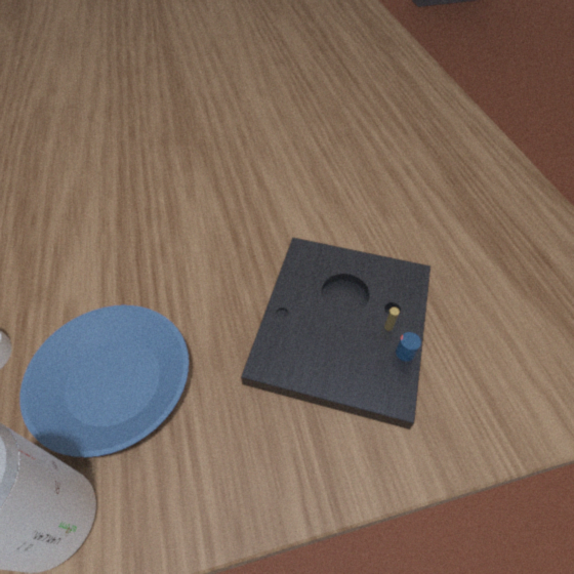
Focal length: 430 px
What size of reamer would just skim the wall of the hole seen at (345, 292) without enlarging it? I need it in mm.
46 millimeters.
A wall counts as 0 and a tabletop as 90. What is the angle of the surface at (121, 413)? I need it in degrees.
90 deg.
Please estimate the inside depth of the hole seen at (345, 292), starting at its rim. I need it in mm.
11 millimeters.
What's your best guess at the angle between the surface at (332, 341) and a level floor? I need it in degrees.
0 deg.
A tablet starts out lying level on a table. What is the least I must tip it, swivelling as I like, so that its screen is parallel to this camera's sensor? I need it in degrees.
36 deg.
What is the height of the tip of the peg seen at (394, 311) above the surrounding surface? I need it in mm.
26 millimeters.
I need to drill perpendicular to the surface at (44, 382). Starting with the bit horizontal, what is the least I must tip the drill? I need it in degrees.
56 deg.
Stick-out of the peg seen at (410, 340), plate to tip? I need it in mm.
21 millimeters.
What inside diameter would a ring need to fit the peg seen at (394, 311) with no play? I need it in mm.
8 millimeters.
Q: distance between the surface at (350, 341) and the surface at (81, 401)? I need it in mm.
234 millimeters.
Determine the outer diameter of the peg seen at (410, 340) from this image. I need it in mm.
17 millimeters.
